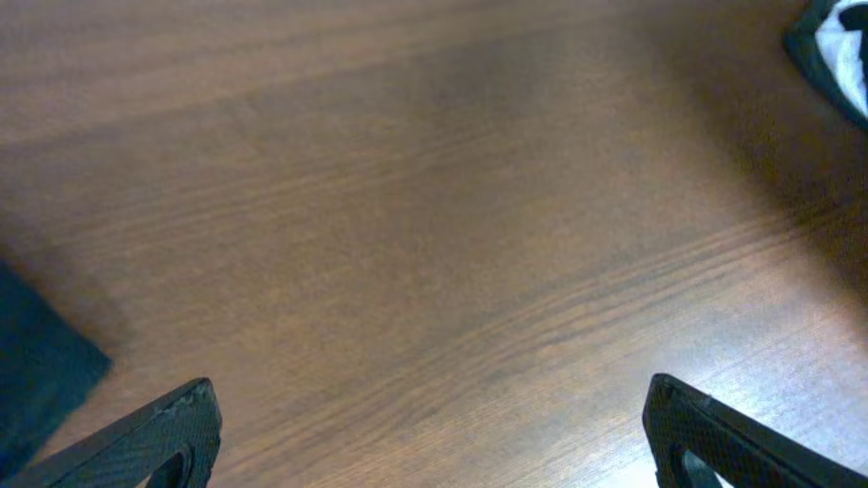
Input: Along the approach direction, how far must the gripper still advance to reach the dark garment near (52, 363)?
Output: 12.2cm
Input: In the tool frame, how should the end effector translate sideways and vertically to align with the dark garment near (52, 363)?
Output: Left by 21.9cm; down by 9.8cm
